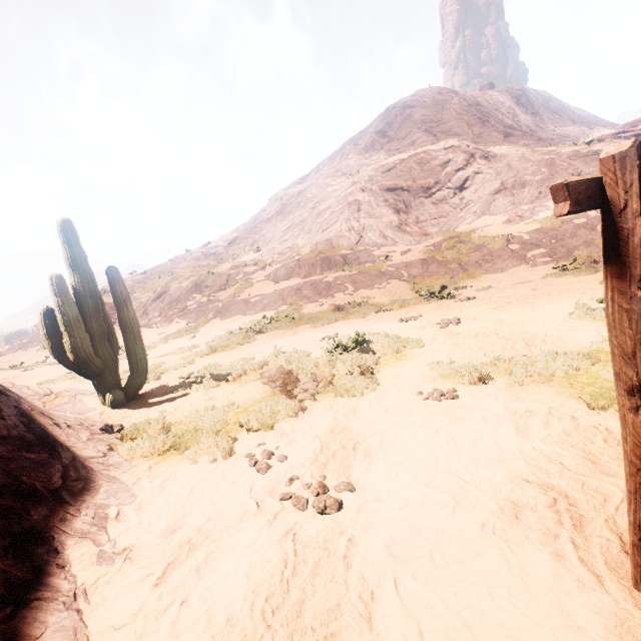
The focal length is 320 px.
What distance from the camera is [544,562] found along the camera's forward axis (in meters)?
1.92

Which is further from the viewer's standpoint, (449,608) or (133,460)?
(133,460)

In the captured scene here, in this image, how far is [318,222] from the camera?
26344 millimetres

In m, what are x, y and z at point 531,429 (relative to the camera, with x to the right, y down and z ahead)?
(2.21, 1.14, 3.36)

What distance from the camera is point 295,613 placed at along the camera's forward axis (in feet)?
6.11

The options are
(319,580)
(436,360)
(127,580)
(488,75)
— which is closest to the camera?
(319,580)

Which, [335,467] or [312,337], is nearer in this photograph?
[335,467]

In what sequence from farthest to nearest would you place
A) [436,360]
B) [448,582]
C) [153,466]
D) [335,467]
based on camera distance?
[436,360] → [153,466] → [335,467] → [448,582]

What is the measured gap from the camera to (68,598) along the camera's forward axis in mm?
2156

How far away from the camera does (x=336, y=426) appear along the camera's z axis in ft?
13.5

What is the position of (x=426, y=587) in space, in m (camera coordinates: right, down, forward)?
(0.60, 1.52, 1.82)

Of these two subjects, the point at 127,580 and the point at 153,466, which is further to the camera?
the point at 153,466

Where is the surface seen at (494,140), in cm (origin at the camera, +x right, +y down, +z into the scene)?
(1721, -1781, 3175)

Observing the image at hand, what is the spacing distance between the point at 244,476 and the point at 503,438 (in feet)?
8.80

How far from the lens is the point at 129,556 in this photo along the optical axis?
2.58 m

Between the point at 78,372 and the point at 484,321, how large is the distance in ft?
31.1

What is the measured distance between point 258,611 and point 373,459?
1.64 metres

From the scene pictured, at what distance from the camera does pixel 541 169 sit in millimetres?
20609

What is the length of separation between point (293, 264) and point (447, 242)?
1002 centimetres

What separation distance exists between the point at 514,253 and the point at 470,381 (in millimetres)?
13705

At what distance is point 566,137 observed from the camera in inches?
1865

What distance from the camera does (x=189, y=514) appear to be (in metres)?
2.97

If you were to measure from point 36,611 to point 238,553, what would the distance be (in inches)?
48.5
